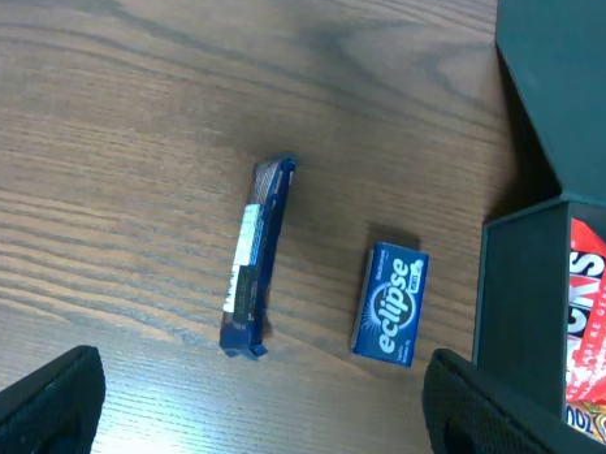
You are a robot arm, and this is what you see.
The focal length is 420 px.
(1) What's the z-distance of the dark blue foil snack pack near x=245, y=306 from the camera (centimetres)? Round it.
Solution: Roughly 27 cm.
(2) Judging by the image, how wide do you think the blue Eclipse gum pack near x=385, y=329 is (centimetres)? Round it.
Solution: Roughly 4 cm.
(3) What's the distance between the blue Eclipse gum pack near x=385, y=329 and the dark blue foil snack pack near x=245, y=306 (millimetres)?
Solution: Roughly 94 mm.
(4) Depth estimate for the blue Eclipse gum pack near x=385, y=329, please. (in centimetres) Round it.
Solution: Roughly 28 cm.
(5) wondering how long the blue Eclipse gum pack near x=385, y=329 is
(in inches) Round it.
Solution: Roughly 3 in.
